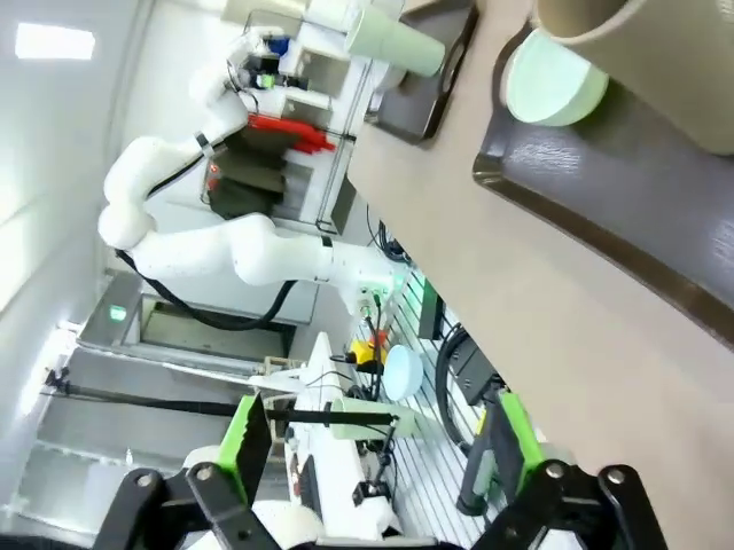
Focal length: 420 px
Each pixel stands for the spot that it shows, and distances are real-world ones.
The vector from the spot at column 662, row 350 to the spot at column 502, row 53 has a length of 36.9 centimeters.
Relative to the camera, the spot at column 302, row 421 sits at a depth of 68.2 centimeters.
The actual distance between the spot at column 75, row 525 and the spot at column 135, row 339 is close to 247.0 centimeters.
From the lens, the spot at column 106, row 384 is about 317.8 centimeters away.
Straight-line distance, the spot at column 710, row 369 to the spot at column 106, row 384: 407.1 centimeters.
